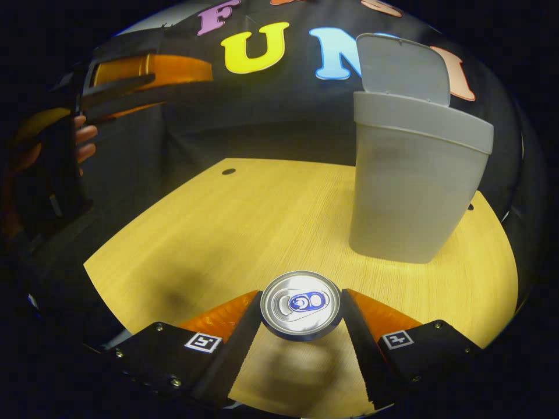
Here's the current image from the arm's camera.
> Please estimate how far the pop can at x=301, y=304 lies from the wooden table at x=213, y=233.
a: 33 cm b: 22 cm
a
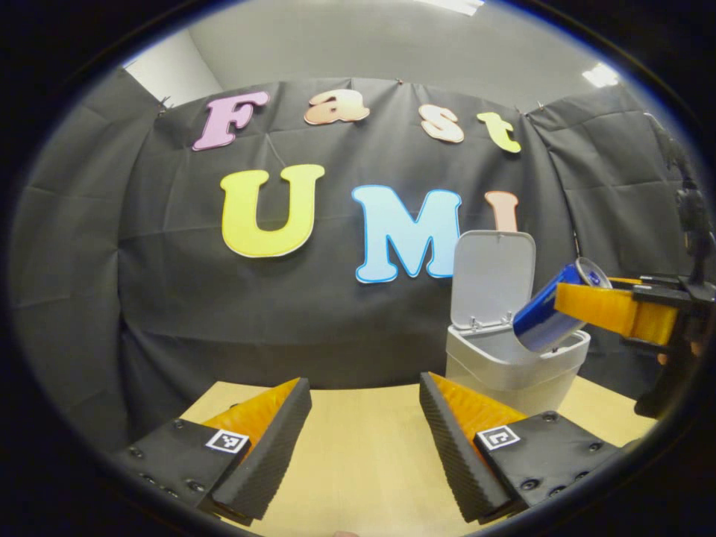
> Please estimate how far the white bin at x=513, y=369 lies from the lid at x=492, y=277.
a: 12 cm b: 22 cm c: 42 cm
b
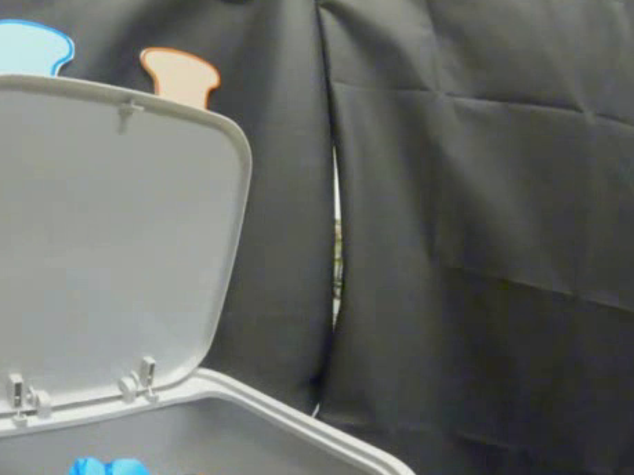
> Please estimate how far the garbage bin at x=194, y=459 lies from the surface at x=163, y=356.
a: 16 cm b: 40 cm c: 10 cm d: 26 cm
c
